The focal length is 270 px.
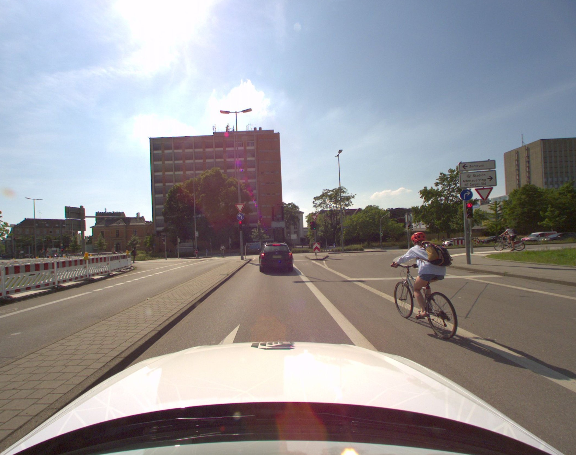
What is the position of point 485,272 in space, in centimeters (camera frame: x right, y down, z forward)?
(843, 192, 1197)

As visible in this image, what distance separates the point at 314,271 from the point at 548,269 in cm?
904

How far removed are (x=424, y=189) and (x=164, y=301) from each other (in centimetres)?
5881

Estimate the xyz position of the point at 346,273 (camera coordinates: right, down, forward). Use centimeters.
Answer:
(260, 209, 1217)

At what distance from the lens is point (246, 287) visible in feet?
28.5

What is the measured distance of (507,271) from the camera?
11.1m

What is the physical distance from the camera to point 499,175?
1413 cm

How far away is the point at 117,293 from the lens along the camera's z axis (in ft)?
26.9

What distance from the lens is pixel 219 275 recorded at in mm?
10824

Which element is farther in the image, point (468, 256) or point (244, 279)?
point (468, 256)

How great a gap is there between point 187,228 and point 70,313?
52605mm

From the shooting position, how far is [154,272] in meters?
14.9

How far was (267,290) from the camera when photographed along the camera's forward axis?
8.13 metres

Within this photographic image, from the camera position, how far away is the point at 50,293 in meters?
8.95

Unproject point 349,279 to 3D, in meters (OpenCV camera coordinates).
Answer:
(2.34, 2.00, 10.38)

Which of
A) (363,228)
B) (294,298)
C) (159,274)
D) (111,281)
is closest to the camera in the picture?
(294,298)

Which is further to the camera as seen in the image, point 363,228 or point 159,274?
point 363,228

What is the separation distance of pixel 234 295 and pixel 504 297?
696 cm

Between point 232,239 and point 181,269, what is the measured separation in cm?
4401

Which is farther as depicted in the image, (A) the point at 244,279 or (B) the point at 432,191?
(B) the point at 432,191

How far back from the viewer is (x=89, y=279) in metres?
11.7

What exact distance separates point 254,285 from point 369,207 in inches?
1913

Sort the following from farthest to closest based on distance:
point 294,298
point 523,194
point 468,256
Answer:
point 523,194, point 468,256, point 294,298
